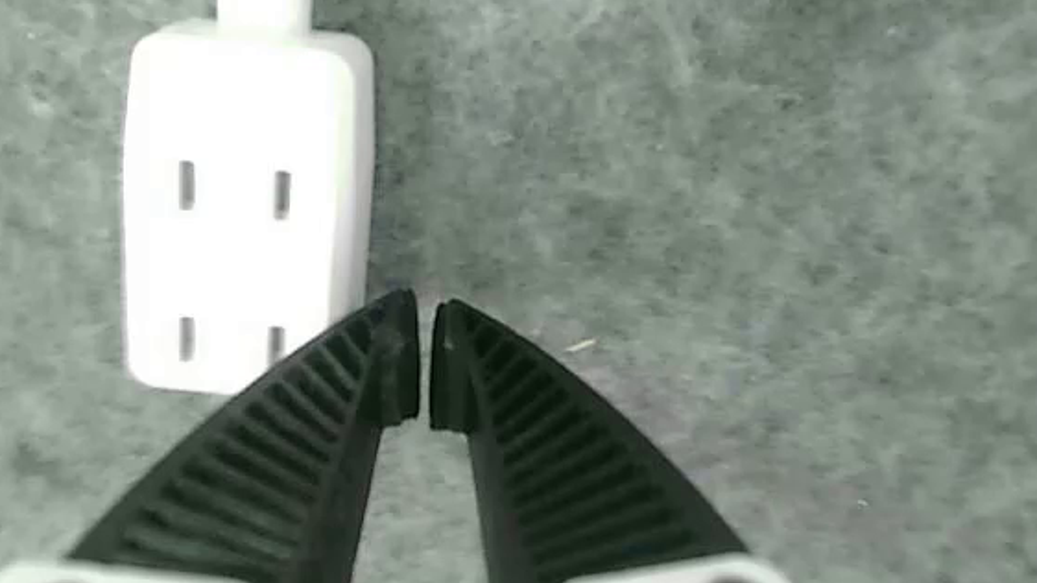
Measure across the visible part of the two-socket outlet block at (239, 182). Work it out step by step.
Actual span ≈ 3.1 cm
Edge pixels: (122, 182), (371, 182)
Apparent span = 371 − 122 = 249 px
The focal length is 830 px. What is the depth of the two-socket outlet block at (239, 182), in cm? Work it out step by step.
Depth = focal length × actual span / apparent span = 830 × 3.1 / 249 = 10.3 cm
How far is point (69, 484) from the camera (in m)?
0.142
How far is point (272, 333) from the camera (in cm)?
11.0
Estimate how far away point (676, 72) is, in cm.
11.9
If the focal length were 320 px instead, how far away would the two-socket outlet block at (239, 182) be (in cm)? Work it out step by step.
Depth = focal length × actual span / apparent span = 320 × 3.1 / 249 = 4.0 cm
